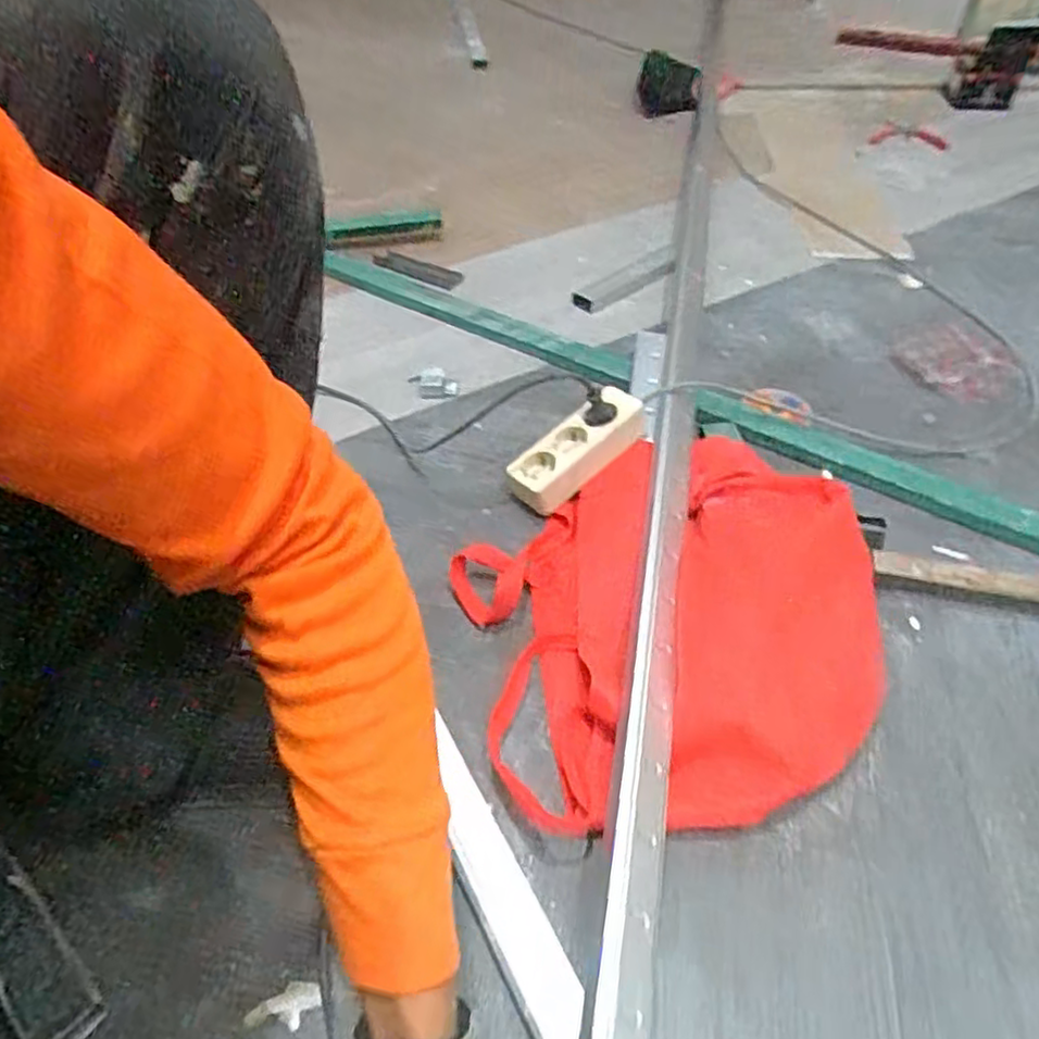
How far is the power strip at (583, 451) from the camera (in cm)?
76.7
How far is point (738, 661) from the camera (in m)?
0.585
